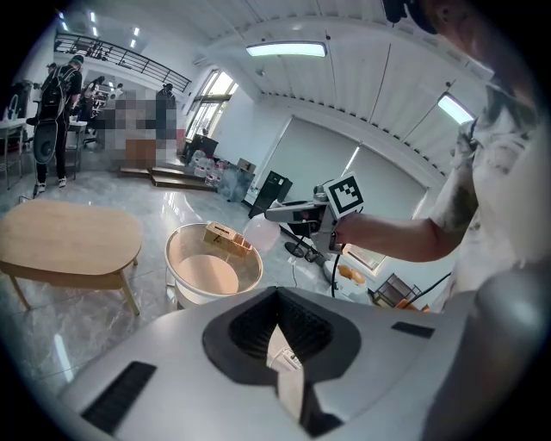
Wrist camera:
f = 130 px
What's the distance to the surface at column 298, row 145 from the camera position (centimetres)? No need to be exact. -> Estimated at 288cm.
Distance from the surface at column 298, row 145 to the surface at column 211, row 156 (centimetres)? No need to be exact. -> About 240cm apart.
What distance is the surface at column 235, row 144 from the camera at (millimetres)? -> I'd estimate 3394mm.
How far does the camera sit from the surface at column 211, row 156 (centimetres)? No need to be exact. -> The camera is 325cm from the surface at column 211, row 156.
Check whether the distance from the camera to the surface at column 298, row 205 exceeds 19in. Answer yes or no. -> No
